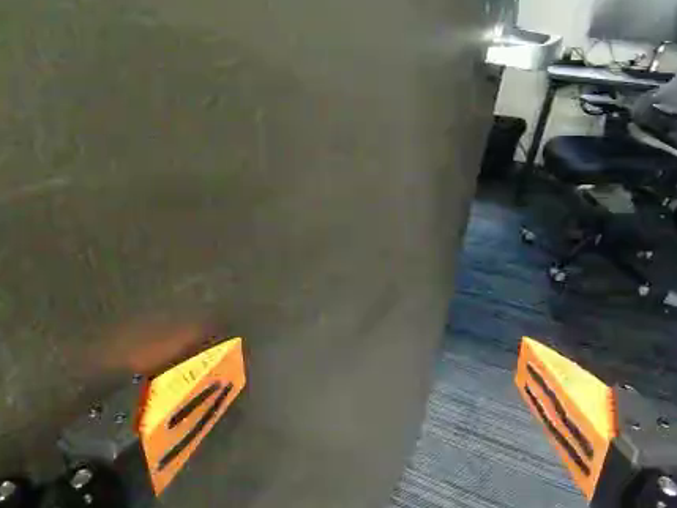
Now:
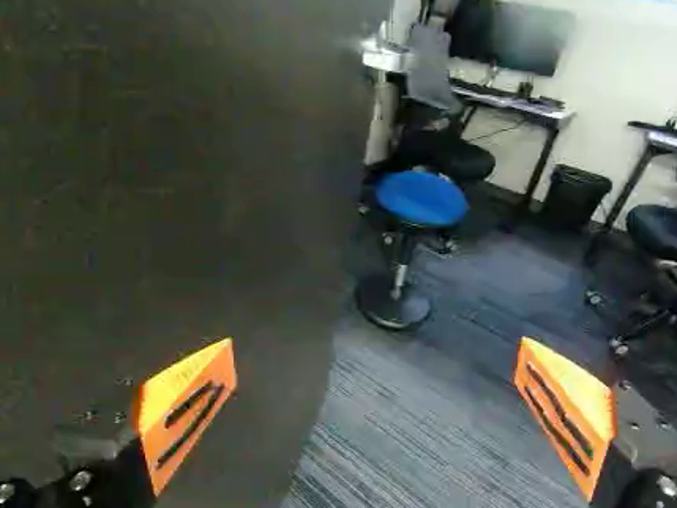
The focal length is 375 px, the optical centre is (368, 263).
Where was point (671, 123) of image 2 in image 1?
[567, 55]
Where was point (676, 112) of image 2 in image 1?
[569, 43]
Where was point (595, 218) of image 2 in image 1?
[517, 158]
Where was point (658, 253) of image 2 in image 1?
[576, 180]
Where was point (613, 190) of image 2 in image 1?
[527, 129]
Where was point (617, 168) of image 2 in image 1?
[528, 107]
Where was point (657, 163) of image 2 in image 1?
[561, 95]
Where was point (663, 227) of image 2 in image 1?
[576, 155]
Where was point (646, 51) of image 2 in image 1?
out of view
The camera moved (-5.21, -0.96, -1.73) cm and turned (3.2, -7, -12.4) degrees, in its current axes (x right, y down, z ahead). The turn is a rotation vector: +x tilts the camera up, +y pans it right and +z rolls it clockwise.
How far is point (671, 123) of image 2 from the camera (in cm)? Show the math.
In image 1: (567, 55)
Lens distortion: small
Corrected for the turn = (567, 55) rotated by (-3.2, 7, 12.4) degrees = (665, 120)
Parallax in x = 665 - 671 = -6 px, too small to triangulate
Depth by eye ≈ 223.0 cm
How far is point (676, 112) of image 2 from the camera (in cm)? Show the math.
In image 1: (569, 43)
Lens distortion: small
Corrected for the turn = (569, 43) rotated by (-3.2, 7, 12.4) degrees = (670, 108)
Parallax in x = 670 - 676 = -6 px, too small to triangulate
Depth by eye ≈ 220.7 cm
